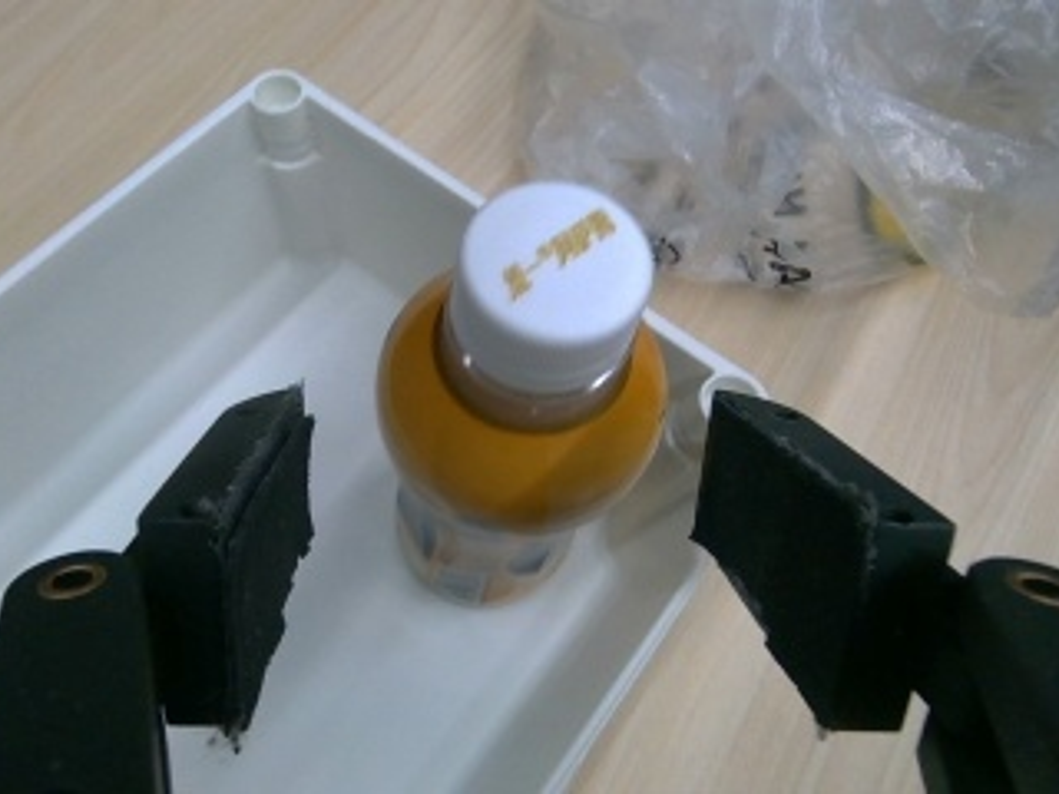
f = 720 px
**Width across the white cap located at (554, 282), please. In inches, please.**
1.1 in.

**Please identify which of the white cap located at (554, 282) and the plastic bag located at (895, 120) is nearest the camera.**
The white cap.

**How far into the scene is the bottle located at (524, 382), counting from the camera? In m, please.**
0.115 m.

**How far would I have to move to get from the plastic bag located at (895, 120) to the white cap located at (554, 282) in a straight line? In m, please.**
0.178 m.

